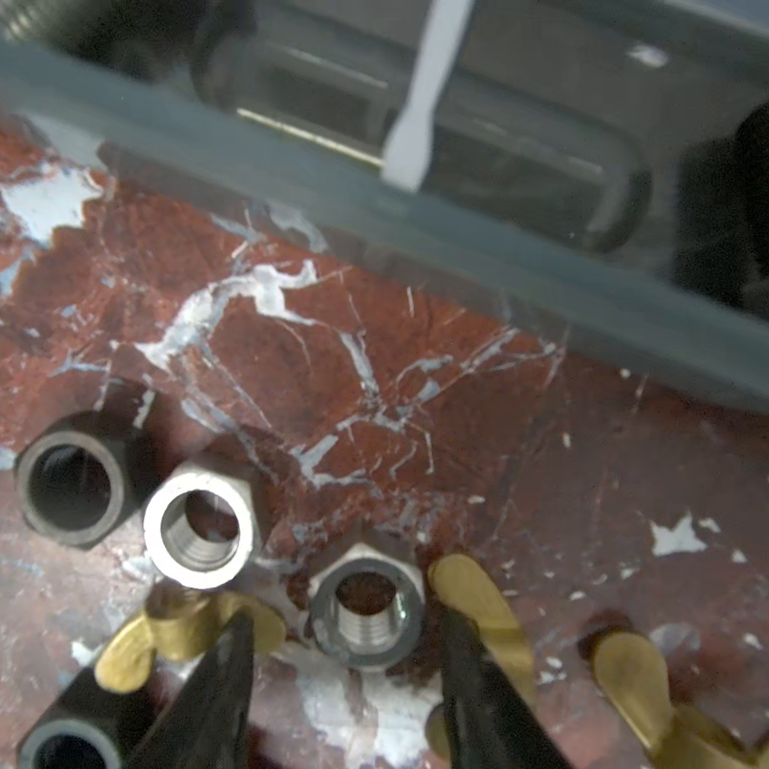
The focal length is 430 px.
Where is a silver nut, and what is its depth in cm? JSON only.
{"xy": [200, 562], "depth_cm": 9.5}
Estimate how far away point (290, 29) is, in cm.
8.9
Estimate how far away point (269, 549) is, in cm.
10.1
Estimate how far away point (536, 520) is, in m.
0.099
